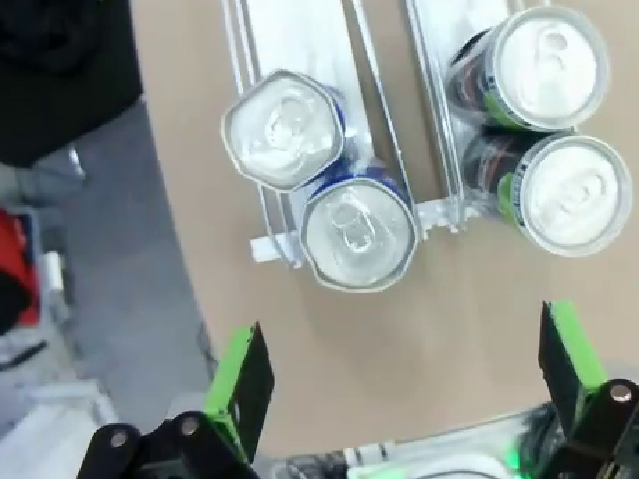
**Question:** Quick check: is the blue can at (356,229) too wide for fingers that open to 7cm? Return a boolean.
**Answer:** False

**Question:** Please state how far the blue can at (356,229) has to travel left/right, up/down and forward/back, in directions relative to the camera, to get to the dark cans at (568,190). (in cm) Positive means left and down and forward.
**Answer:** [-9.3, -1.7, -0.2]

